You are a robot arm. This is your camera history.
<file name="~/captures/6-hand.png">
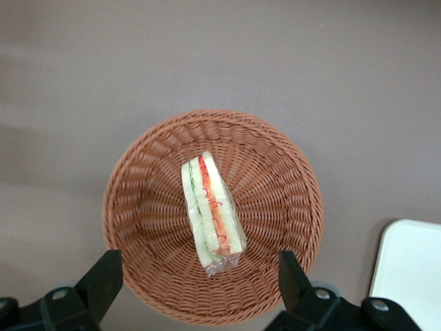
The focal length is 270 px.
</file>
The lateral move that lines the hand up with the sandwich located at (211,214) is 1 millimetre to the right.
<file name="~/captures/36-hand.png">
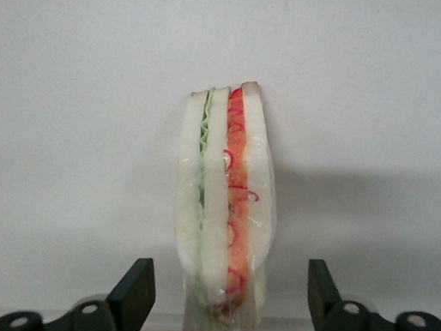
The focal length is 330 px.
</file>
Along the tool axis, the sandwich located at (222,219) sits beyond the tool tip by 5 millimetres.
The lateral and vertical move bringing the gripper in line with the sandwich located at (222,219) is 6 millimetres to the left and 24 millimetres up.
